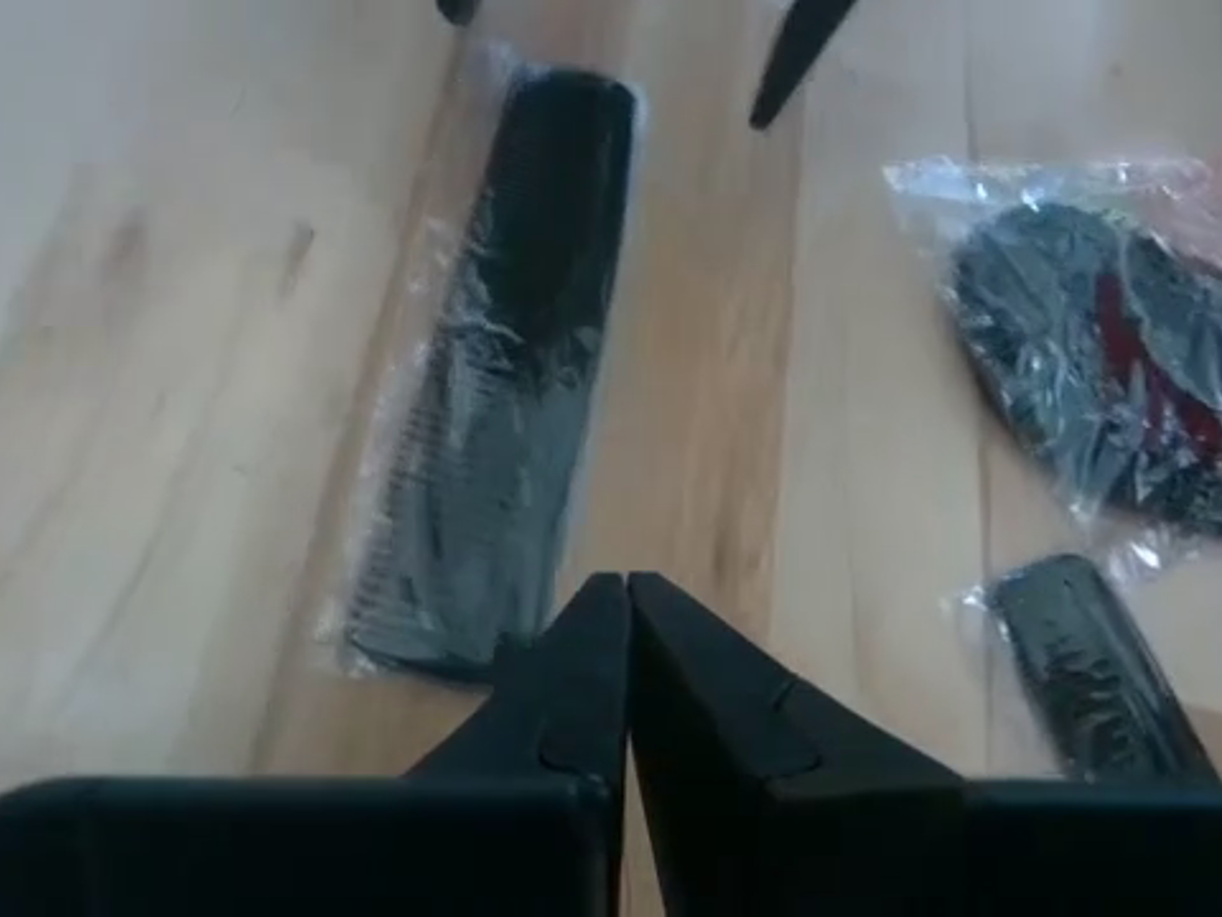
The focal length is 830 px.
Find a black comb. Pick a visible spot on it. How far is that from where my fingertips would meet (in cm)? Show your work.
Where the fingertips would meet: pixel (637, 610), depth: about 11.0 cm
Black comb: pixel (456, 576), depth: about 12.9 cm
Ahead = object depth - fingertip depth = 12.9 - 11.0 = 1.9 cm
Right of the fingertips: about -2.6 cm
Down from the fingertips: about -0.2 cm
Total distance = sqrt(ahead^2 + right^2 + down^2) = sqrt(1.9^2 + (-2.6)^2 + (-0.2)^2) = 3.2 cm
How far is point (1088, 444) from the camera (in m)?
0.168
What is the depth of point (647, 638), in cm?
8.6
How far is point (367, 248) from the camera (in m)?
0.145
